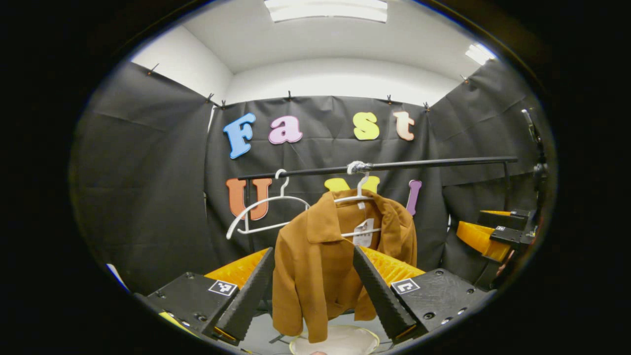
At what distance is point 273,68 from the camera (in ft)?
4.951

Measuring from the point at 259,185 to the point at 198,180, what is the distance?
40.4 cm

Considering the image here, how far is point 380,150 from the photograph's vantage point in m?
0.895

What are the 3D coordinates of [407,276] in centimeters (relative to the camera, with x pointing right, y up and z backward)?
(6.1, -7.2, -7.2)

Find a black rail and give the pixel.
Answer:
[394, 165]

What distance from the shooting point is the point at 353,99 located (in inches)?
36.01

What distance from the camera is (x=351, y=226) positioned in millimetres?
305

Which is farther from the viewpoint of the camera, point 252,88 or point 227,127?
point 252,88

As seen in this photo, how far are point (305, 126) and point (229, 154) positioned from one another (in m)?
0.535

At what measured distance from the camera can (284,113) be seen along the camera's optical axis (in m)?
0.929

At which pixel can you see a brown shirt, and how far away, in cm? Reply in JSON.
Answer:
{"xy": [320, 256], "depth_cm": 26.0}

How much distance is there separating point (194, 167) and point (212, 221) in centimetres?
40.2

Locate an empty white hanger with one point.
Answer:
(282, 196)

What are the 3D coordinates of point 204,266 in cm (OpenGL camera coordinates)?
(-67.1, -59.0, -63.0)

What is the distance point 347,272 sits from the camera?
0.271 m

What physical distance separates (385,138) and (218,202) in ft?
3.749

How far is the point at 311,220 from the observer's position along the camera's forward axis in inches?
10.87

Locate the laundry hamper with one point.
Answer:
(340, 340)

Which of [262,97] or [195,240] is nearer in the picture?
[195,240]

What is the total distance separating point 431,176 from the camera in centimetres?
77.4

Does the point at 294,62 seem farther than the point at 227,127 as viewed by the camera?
Yes
